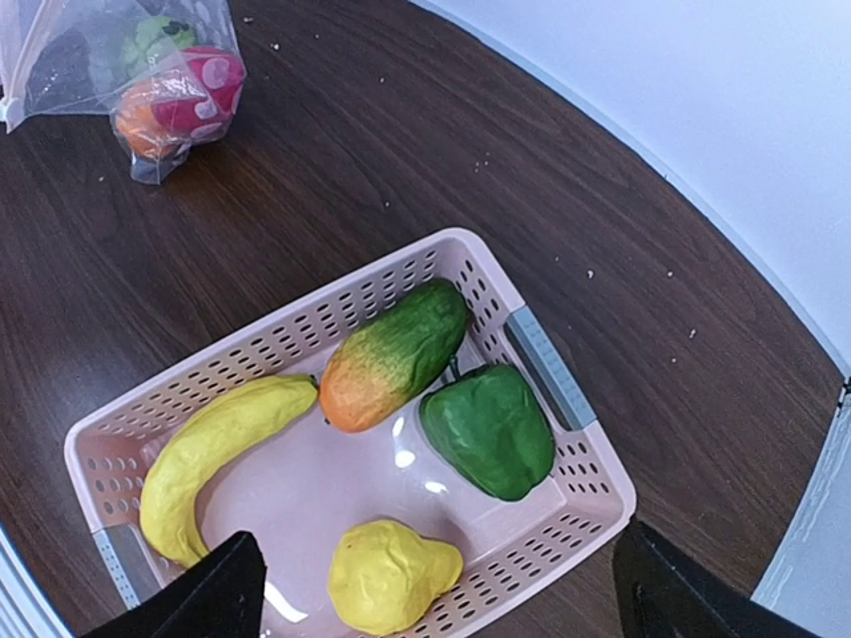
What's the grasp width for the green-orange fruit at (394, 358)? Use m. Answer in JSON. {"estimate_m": 0.053}
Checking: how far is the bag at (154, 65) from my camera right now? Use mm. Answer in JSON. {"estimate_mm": 271}
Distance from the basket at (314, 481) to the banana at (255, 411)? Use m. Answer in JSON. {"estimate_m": 0.077}
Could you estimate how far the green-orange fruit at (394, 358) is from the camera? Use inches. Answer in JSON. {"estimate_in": 10.6}
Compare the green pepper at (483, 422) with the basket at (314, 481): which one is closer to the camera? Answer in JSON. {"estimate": "green pepper"}
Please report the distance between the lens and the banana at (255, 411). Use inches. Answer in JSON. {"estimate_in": 9.7}
